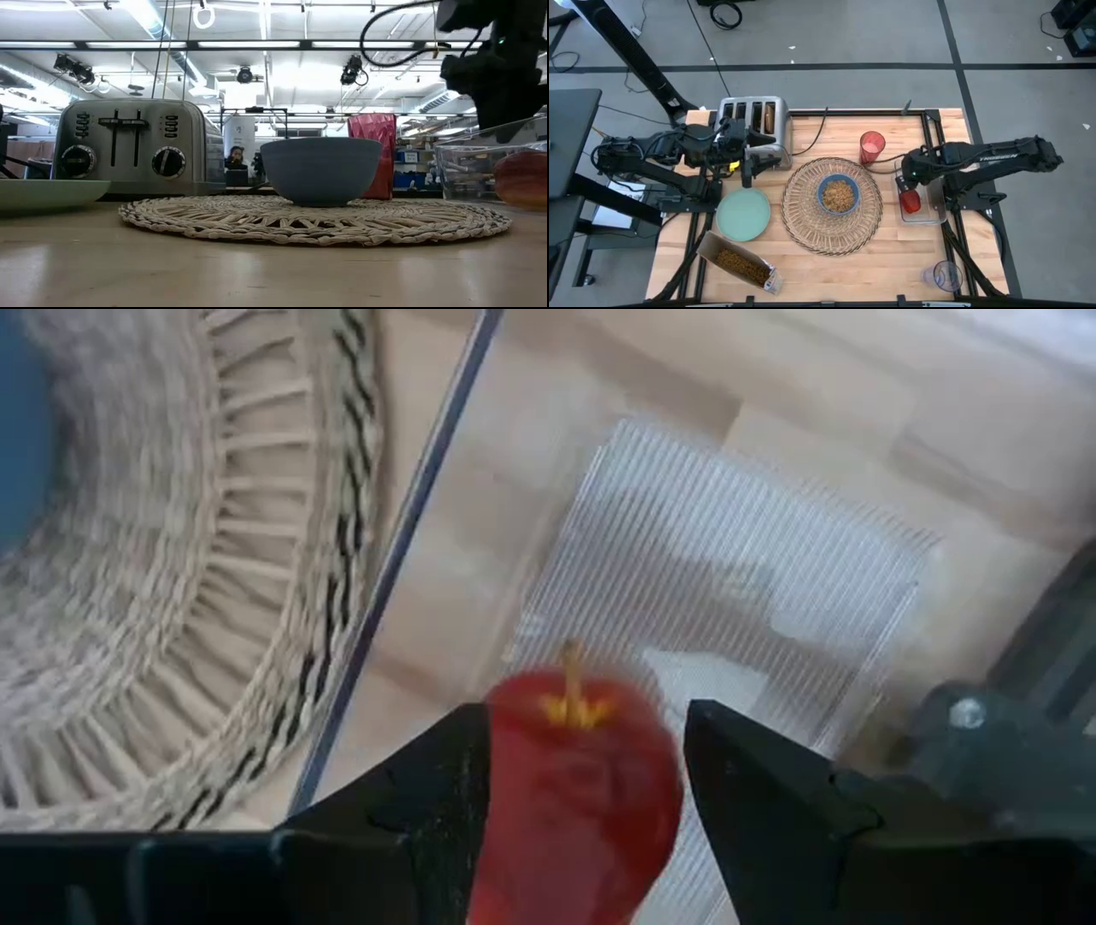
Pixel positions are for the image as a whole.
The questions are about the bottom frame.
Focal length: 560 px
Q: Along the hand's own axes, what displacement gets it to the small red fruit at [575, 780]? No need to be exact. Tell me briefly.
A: 3 millimetres to the left, 30 millimetres down and 19 millimetres forward.
